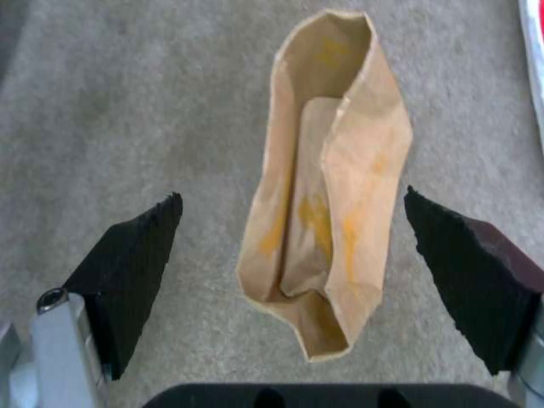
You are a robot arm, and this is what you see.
Question: Depth estimate for the point at (236, 347), please.
a: 0.263 m b: 0.158 m
Answer: a

Question: Verify: the point at (137, 311) has smaller depth from the camera than the point at (273, 375).
a: No b: Yes
Answer: b

Question: Which lies at a shorter distance from the camera: the point at (186, 224) or the point at (517, 332)?
a: the point at (517, 332) b: the point at (186, 224)
Answer: a

Question: Find the distance between the point at (64, 272) and the camera.
a: 0.148 m b: 0.068 m c: 0.324 m
Answer: c

Question: Depth of the point at (483, 122) from the viewer?
a: 0.108 m b: 0.439 m c: 0.218 m
Answer: c

